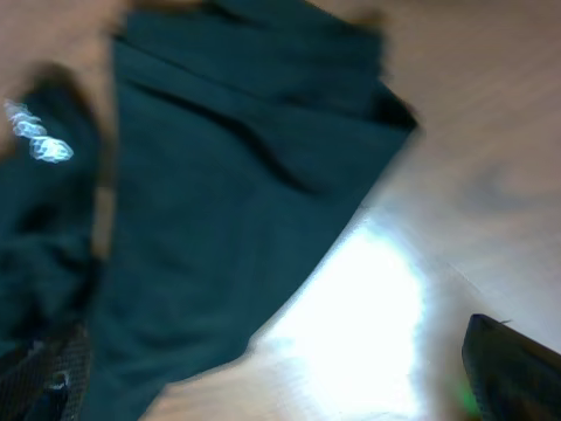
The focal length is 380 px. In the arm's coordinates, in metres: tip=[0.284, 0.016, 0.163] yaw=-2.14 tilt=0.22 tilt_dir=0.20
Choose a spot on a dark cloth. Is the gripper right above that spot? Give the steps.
Dark cloth: pixel (265, 124)
Where the gripper would land: (313, 192)
Offset right in the picture ≈ -0.033 m
Offset up in the picture ≈ 0.046 m
Picture right, in the arm's axes = (cos(yaw), sin(yaw)) = (cos(-2.14), sin(-2.14)) = (-0.539, -0.842)
Picture up, in the arm's axes = (-sin(yaw), cos(yaw)) = (0.842, -0.539)
Move = offset right × picture right + offset up × picture up = -0.033 × (-0.539, -0.842) + 0.046 × (0.842, -0.539) = (0.057, 0.003) m
Goal = tip + move = (0.284, 0.016) + (0.057, 0.003) = (0.341, 0.019) m
Length of the move = √(0.057² + 0.003²) = 0.057 m
Lined up (within 0.02 m)? 0.057 ≥ 0.02, so no
